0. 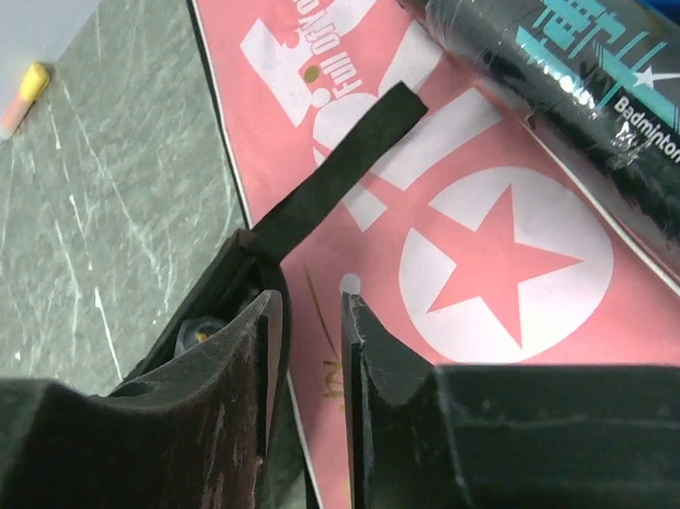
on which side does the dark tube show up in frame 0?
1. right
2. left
1. right
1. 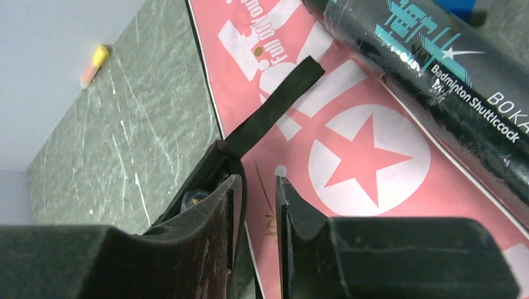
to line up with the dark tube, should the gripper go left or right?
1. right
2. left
1. right
